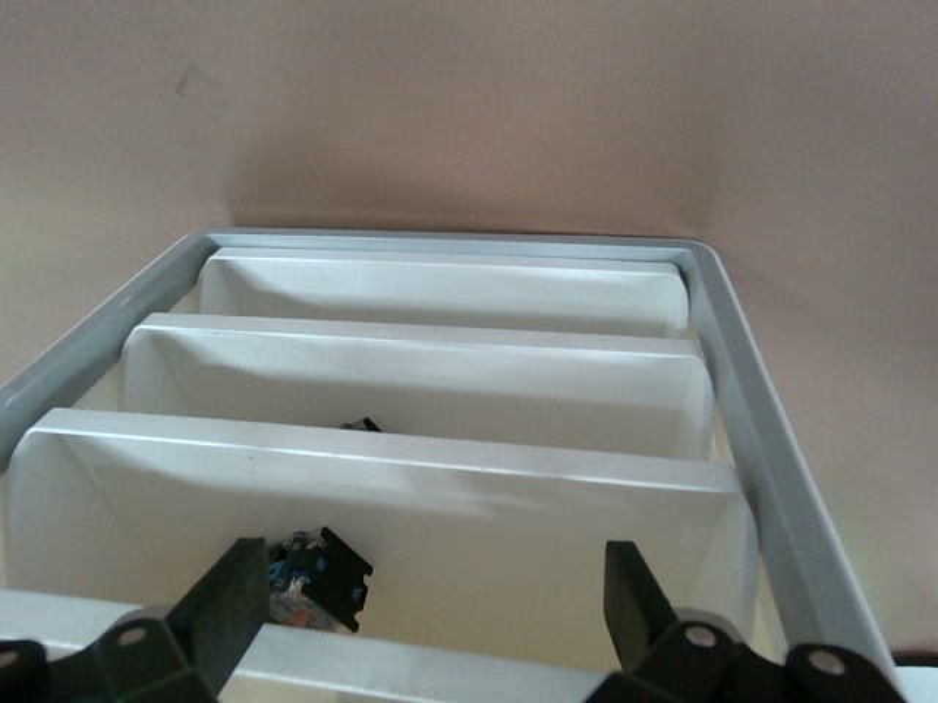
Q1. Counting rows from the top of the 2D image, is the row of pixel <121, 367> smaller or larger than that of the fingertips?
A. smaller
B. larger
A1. A.

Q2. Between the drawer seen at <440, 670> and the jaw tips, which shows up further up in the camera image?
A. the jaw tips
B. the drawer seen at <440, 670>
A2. A.

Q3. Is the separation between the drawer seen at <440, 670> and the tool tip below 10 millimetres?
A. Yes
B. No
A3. B.

